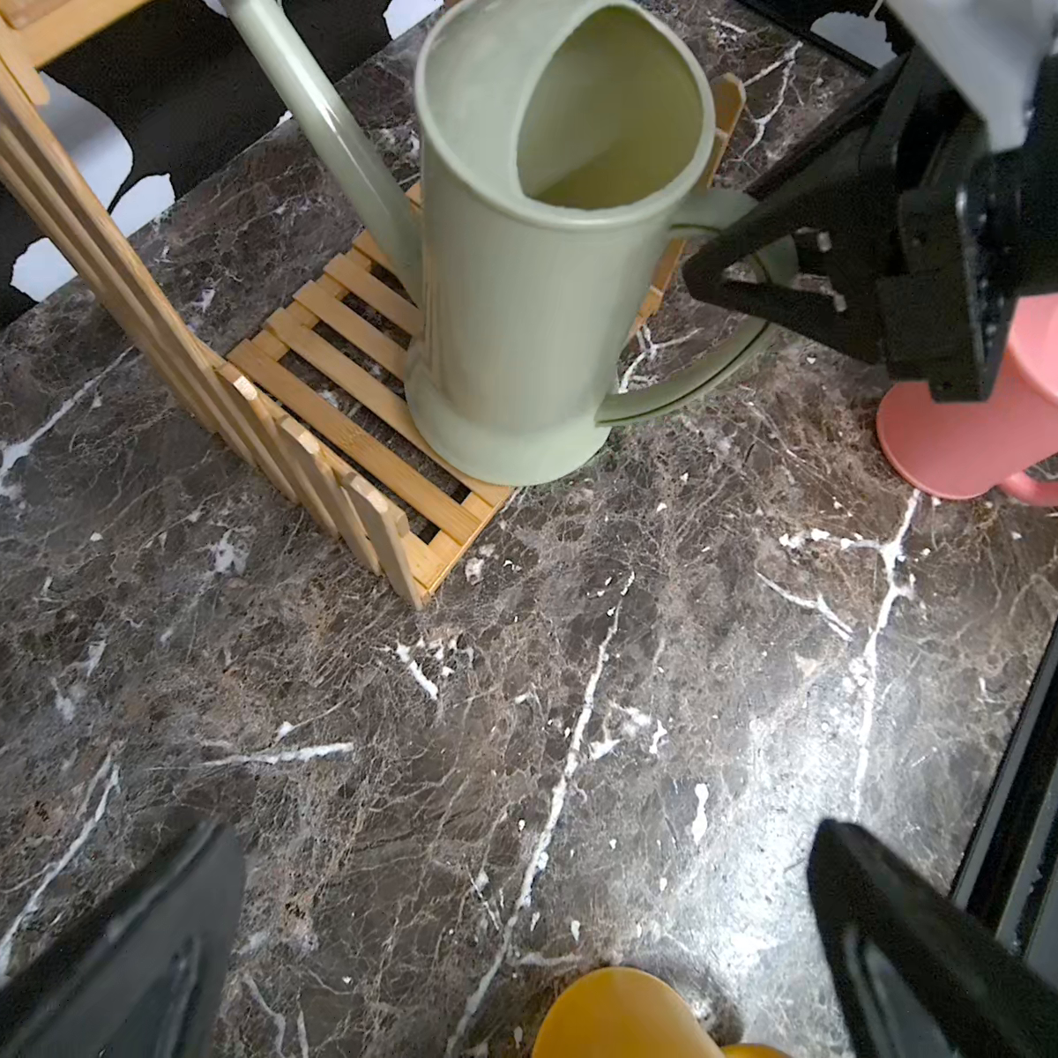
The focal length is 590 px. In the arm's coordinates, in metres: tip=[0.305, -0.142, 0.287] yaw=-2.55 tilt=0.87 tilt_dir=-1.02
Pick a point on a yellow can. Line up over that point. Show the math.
Yellow can: at (616, 1007)
Where the gripper would land: (502, 800)
Offset right in the picture ≈ 0.053 m
Offset up in the picture ≈ -0.081 m
Picture right, in the arm's axes = (cos(yaw), sin(yaw)) = (cos(-2.55), sin(-2.55)) = (-0.830, -0.558)
Picture up, in the arm's axes = (-sin(yaw), cos(yaw)) = (0.558, -0.830)
Move = offset right × picture right + offset up × picture up = 0.053 × (-0.830, -0.558) + (-0.081) × (0.558, -0.830) = (-0.089, 0.038) m
Target = tip + move = (0.305, -0.142) + (-0.089, 0.038) = (0.216, -0.104) m
Distance to move = √((-0.089)² + 0.038²) = 0.097 m
Lined up before moving (within 0.02 m)? 0.097 ≥ 0.02, so no
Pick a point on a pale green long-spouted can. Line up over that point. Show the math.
Pale green long-spouted can: at (514, 304)
Where the gripper would land: (502, 800)
Offset right in the picture ≈ 0.001 m
Offset up in the picture ≈ 0.177 m
Picture right, in the arm's axes = (cos(yaw), sin(yaw)) = (cos(-2.55), sin(-2.55)) = (-0.830, -0.558)
Picture up, in the arm's axes = (-sin(yaw), cos(yaw)) = (0.558, -0.830)
Move = offset right × picture right + offset up × picture up = 0.001 × (-0.830, -0.558) + 0.177 × (0.558, -0.830) = (0.098, -0.147) m
Target = tip + move = (0.305, -0.142) + (0.098, -0.147) = (0.403, -0.289) m
Distance to move = √(0.098² + (-0.147)²) = 0.177 m
Lined up before moving (within 0.02 m)? 0.177 ≥ 0.02, so no
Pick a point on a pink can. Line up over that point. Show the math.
Pink can: at (1021, 393)
Where the gripper would land: (502, 800)
Offset right in the picture ≈ 0.292 m
Offset up in the picture ≈ 0.199 m
Picture right, in the arm's axes = (cos(yaw), sin(yaw)) = (cos(-2.55), sin(-2.55)) = (-0.830, -0.558)
Picture up, in the arm's axes = (-sin(yaw), cos(yaw)) = (0.558, -0.830)
Move = offset right × picture right + offset up × picture up = 0.292 × (-0.830, -0.558) + 0.199 × (0.558, -0.830) = (-0.131, -0.328) m
Target = tip + move = (0.305, -0.142) + (-0.131, -0.328) = (0.174, -0.470) m
Distance to move = √((-0.131)² + (-0.328)²) = 0.353 m
Lined up before moving (within 0.02 m)? 0.353 ≥ 0.02, so no
